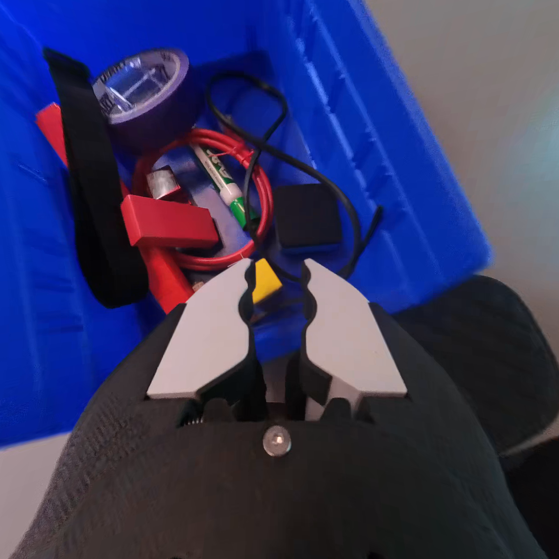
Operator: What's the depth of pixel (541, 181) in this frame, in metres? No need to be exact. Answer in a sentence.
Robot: In camera coordinates, pixel (541, 181) has a depth of 0.23 meters.
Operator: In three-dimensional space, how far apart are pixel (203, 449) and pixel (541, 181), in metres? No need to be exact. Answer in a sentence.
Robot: The distance separating pixel (203, 449) and pixel (541, 181) is roughly 0.35 meters.
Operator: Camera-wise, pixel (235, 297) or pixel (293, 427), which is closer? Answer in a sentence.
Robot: Weighing pixel (235, 297) against pixel (293, 427) for camera distance, the nearer is pixel (293, 427).
